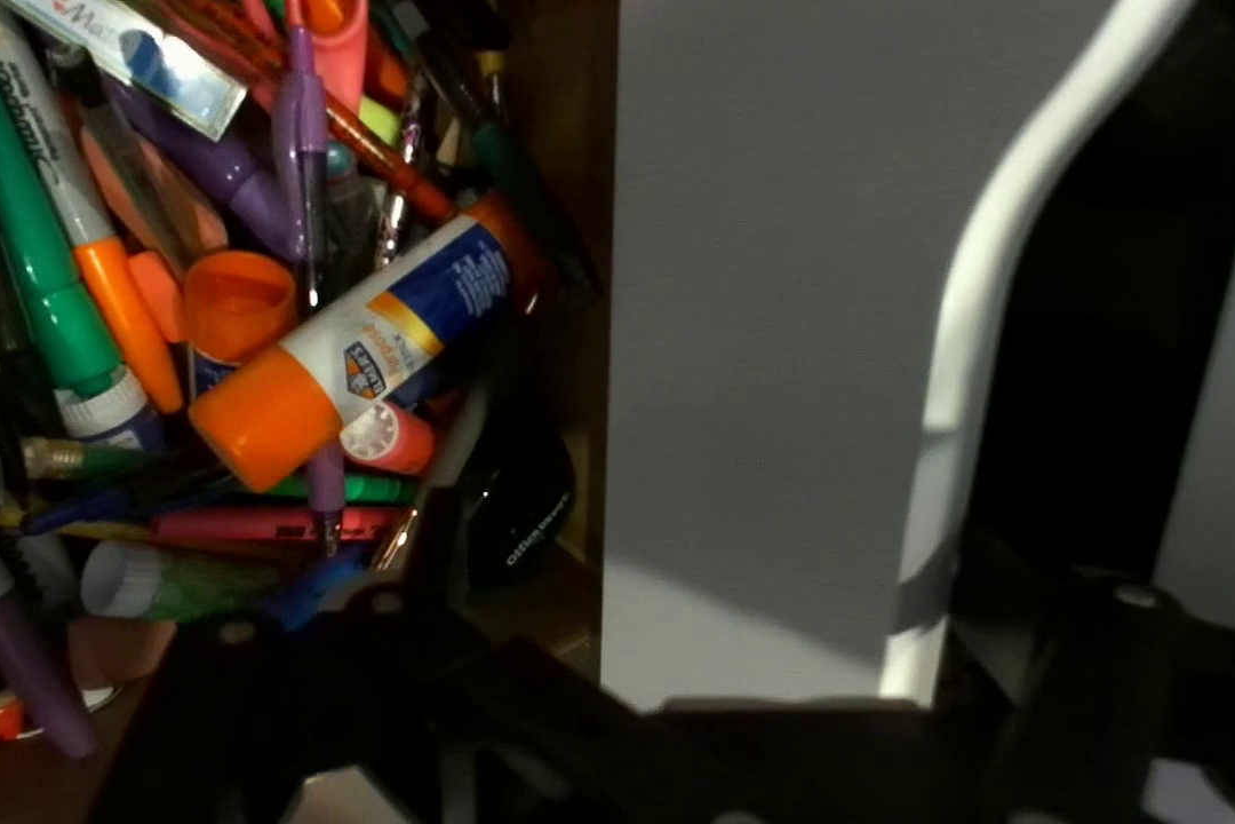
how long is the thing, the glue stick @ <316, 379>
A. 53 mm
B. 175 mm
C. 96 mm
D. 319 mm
C
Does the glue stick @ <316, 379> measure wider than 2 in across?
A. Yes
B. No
B
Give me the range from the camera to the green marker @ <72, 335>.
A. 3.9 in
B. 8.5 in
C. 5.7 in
B
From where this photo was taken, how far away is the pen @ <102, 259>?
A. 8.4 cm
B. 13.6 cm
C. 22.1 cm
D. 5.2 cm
C
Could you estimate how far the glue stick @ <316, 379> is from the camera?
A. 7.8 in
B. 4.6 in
A
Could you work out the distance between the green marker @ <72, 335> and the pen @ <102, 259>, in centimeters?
2.2 cm
